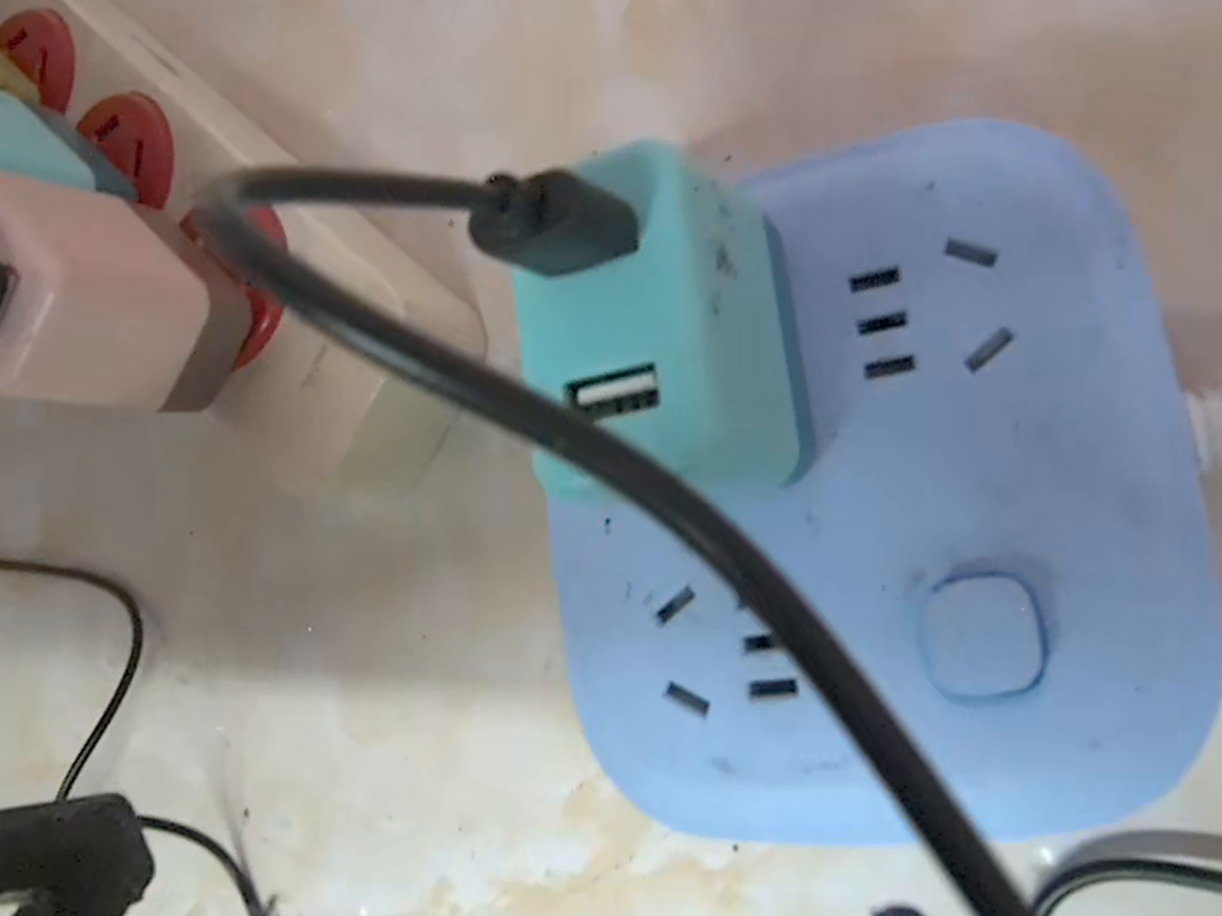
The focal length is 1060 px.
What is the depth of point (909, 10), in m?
0.20
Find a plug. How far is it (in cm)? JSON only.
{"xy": [123, 325], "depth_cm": 19.2}
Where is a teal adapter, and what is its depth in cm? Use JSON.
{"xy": [659, 331], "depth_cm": 12.9}
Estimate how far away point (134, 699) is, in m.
0.27
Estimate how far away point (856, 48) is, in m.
0.20
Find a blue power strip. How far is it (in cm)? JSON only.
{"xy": [995, 536], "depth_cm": 15.1}
